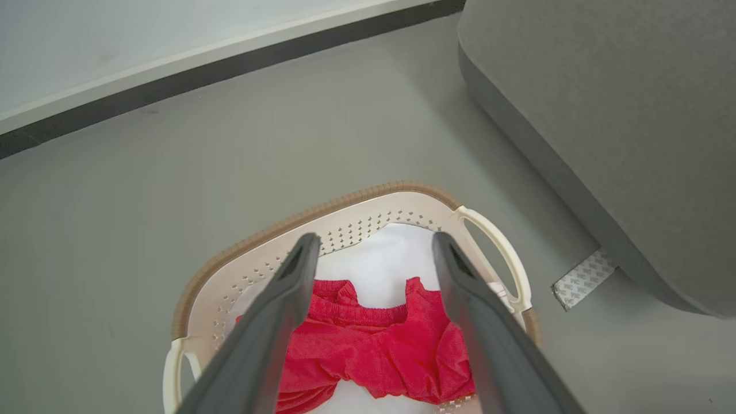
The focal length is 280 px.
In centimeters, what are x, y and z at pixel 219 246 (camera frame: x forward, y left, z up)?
(41.3, 22.1, -4.1)

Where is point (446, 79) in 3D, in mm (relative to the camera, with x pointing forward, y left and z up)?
(581, -162, 292)

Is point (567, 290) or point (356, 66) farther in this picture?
point (356, 66)

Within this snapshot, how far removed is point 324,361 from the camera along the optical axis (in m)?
0.250

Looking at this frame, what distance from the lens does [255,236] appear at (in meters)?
0.266

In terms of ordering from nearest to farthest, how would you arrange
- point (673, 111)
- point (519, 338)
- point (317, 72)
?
point (519, 338) → point (673, 111) → point (317, 72)

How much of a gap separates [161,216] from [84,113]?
0.816 ft

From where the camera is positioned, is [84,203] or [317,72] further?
[317,72]

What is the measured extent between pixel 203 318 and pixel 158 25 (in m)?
0.463

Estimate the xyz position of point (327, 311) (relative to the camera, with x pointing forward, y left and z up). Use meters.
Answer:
(0.283, 0.042, -0.093)

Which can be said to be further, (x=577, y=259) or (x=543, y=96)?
(x=577, y=259)

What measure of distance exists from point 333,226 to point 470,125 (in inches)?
14.83

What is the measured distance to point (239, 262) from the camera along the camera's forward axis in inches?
10.62

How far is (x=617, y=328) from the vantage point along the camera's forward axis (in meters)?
0.407

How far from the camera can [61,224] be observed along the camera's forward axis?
41.1 cm

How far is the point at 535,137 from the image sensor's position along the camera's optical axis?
41.2cm

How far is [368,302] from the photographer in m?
0.330

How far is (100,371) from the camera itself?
34.2cm

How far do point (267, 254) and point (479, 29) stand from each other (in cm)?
43.6

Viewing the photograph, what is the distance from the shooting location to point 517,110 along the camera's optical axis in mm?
414

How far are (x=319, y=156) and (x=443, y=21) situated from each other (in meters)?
0.482

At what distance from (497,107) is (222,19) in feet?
1.584

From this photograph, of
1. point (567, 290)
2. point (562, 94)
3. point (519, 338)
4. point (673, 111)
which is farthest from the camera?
point (567, 290)
